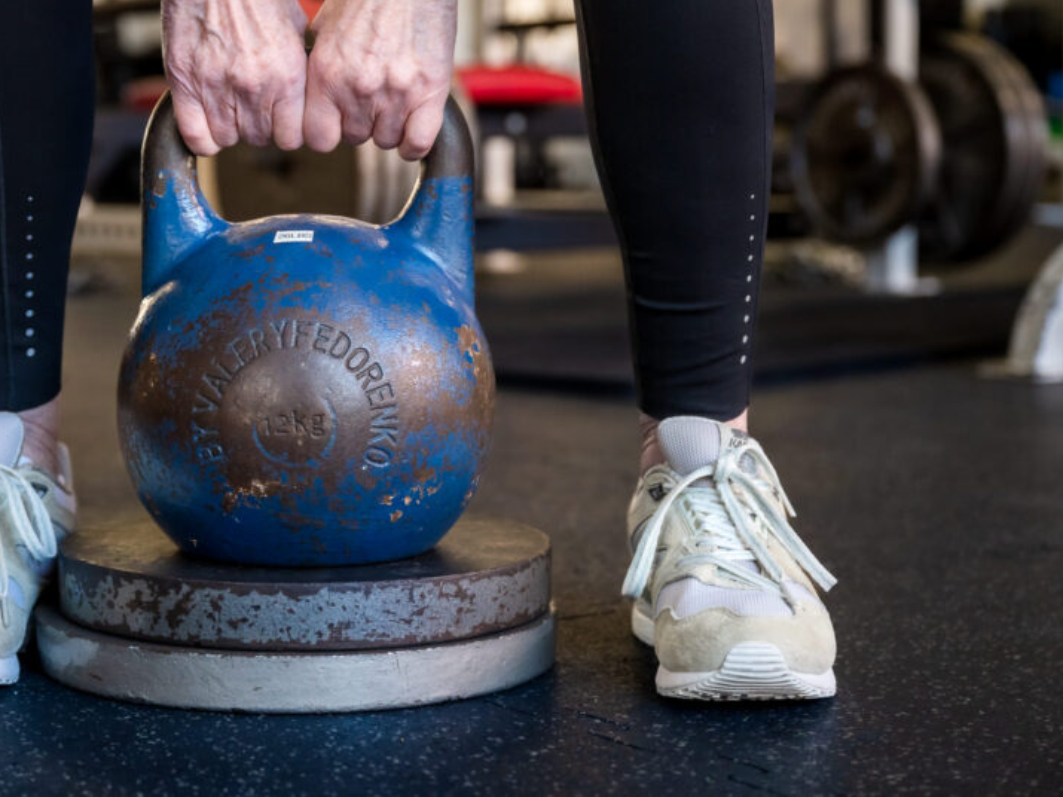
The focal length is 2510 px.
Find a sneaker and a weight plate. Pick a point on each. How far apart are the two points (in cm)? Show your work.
Sneaker: pixel (724, 571), depth ≈ 140.2 cm
Weight plate: pixel (292, 672), depth ≈ 134.9 cm
Offset across the image ≈ 24.5 cm
Depth offset = 140.2 − 134.9 = 5.3 cm
Distance = √(offset across the image² + depth offset²) = √(24.5² + 5.3²) = 25.1 cm
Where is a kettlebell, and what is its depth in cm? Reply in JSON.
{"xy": [304, 369], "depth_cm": 134.7}
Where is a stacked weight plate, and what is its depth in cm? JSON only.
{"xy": [298, 620], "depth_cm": 135.4}
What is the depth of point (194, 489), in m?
1.369
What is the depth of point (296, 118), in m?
1.415
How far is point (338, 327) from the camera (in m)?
1.354
